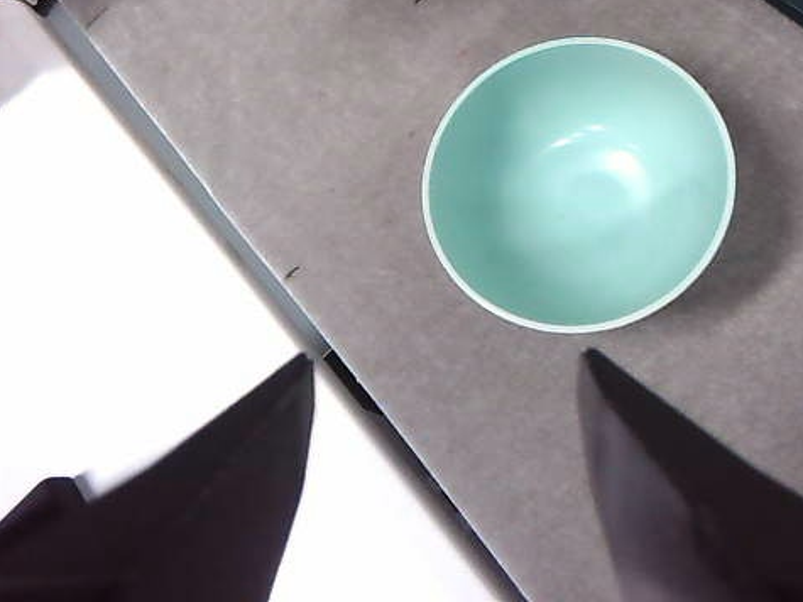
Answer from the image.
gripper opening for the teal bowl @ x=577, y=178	4.6 inches
